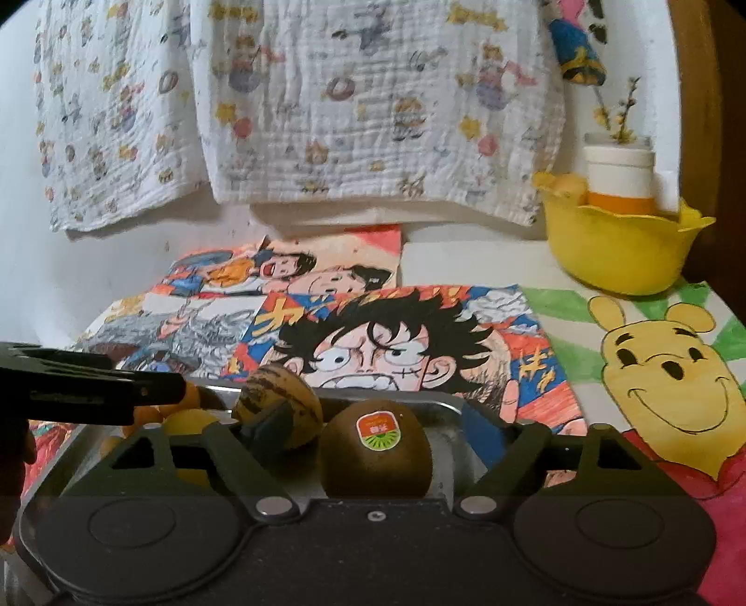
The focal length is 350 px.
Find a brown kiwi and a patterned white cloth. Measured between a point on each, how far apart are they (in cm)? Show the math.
Brown kiwi: pixel (369, 455), depth ≈ 13.5 cm
Patterned white cloth: pixel (402, 101), depth ≈ 35.6 cm
Offset in the image plane ≈ 31.8 cm
Depth offset = 35.6 - 13.5 = 22.1 cm
Straight-line distance = sqrt(offset in the image plane^2 + depth offset^2) = sqrt(31.8^2 + 22.1^2) = 38.7 cm
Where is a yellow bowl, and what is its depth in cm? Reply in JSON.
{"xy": [615, 253], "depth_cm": 26.6}
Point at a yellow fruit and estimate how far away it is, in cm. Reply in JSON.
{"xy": [273, 383], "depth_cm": 17.9}
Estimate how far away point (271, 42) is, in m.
0.32
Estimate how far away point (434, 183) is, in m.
0.40
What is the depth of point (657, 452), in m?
0.15
